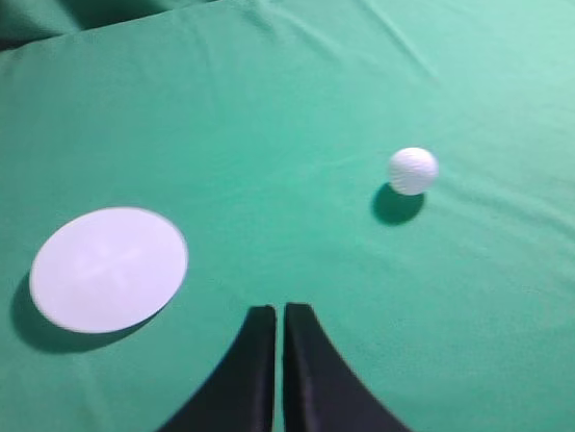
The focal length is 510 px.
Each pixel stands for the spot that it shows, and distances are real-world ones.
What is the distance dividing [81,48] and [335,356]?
25.75 inches

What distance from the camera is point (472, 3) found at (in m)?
0.651

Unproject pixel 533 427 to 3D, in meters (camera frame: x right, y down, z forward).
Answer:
(0.149, 0.128, 0.320)

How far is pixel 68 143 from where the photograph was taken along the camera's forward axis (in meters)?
0.523

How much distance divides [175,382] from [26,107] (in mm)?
384

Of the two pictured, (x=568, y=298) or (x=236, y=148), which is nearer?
(x=568, y=298)

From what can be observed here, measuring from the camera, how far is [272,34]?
0.633m

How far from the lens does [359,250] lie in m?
0.413

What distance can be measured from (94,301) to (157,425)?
0.109 meters

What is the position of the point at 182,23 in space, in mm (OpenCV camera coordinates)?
(-138, -252, 667)

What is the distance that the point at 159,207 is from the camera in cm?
45.6

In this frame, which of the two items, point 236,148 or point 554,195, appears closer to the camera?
point 554,195

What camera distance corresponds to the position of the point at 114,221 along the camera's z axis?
0.436 meters

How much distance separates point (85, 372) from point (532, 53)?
54.5 centimetres

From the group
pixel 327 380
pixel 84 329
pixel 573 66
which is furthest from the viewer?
pixel 573 66

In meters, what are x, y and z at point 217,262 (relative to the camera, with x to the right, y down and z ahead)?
(-0.056, 0.038, 0.413)

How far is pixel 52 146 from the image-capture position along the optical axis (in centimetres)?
52.0

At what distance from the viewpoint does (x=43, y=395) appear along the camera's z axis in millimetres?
349

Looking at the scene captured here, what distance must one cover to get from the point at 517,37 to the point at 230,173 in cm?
37.3

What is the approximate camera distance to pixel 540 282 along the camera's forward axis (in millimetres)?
384

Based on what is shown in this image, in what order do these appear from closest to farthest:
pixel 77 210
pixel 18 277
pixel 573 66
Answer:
pixel 18 277, pixel 77 210, pixel 573 66

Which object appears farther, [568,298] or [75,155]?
[75,155]

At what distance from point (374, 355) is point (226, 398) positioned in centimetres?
29.3
